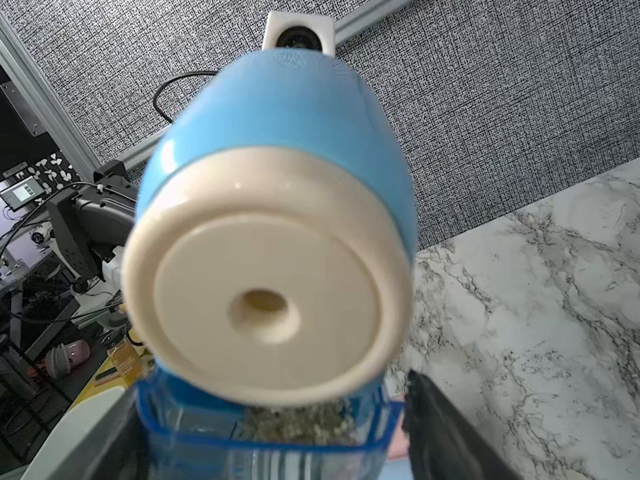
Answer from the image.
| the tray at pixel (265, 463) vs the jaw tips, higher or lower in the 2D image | Lower. |
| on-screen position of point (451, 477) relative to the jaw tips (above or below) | Below. |
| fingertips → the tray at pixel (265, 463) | 1.7 cm. |
